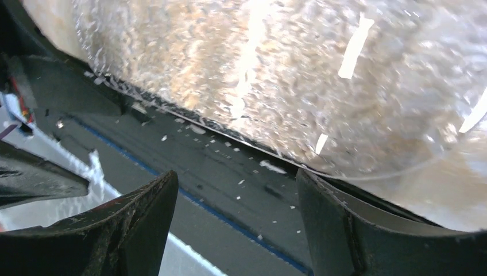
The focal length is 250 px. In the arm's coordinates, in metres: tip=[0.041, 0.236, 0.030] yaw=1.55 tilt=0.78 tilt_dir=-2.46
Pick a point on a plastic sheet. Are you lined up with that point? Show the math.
Plastic sheet: pixel (342, 80)
Spot straight below the gripper: (254, 162)
Error right in the image ≈ 0.050 m
Error up in the image ≈ 0.056 m
Image right, in the arm's axes = (cos(yaw), sin(yaw)) = (cos(1.55), sin(1.55)) = (0.021, 1.000)
Image up, in the arm's axes = (-sin(yaw), cos(yaw)) = (-1.000, 0.021)
Move = error right × image right + error up × image up = 0.050 × (0.021, 1.000) + 0.056 × (-1.000, 0.021) = (-0.055, 0.051) m
Target = tip + move = (0.041, 0.236) + (-0.055, 0.051) = (-0.014, 0.287) m
Length of the move = √((-0.055)² + 0.051²) = 0.075 m
Lined up (within 0.02 m)? 0.075 ≥ 0.02, so no
